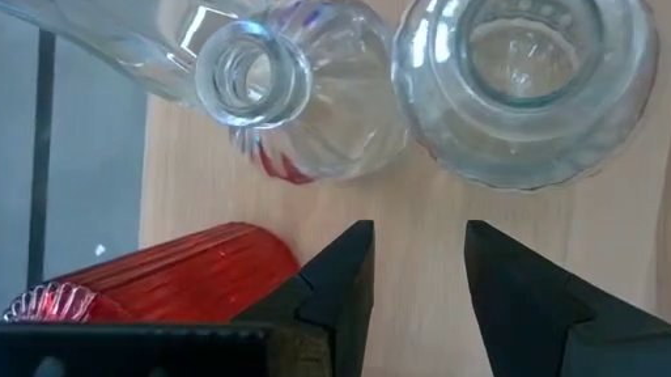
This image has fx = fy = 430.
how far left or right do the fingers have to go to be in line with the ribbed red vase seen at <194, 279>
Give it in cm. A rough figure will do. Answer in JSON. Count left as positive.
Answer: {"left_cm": 7}
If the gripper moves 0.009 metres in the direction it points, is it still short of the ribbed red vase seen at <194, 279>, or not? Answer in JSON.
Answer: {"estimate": true}
